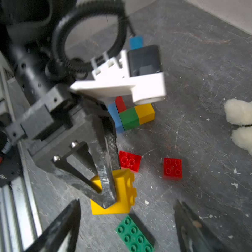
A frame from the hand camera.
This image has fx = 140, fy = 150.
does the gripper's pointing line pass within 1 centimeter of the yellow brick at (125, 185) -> no
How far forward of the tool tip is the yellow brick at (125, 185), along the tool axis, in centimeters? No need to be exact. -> 4 centimeters
